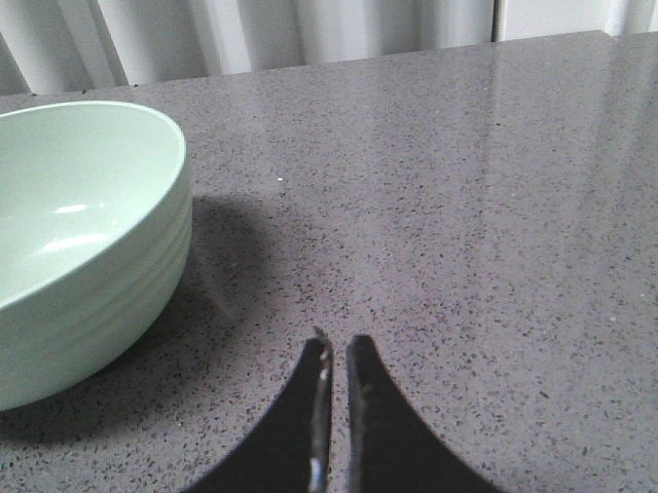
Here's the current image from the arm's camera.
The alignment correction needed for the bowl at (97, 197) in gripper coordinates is 15.4cm left and 2.3cm down.
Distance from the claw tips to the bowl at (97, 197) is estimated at 27.5cm.
